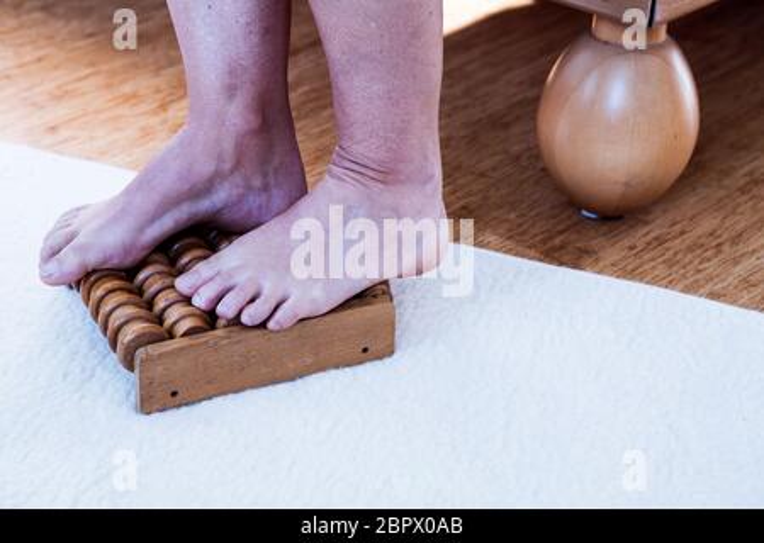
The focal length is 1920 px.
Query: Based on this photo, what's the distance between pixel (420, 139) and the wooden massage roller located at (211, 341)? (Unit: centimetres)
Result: approx. 26 cm
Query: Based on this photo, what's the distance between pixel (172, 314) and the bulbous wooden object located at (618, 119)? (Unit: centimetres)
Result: approx. 51 cm
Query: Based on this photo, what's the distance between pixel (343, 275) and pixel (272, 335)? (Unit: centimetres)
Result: approx. 9 cm
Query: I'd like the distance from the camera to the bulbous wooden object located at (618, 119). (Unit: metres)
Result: approx. 1.88 m
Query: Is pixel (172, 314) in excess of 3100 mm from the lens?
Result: no
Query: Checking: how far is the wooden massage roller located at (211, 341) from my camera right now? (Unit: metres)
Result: approx. 1.64 m
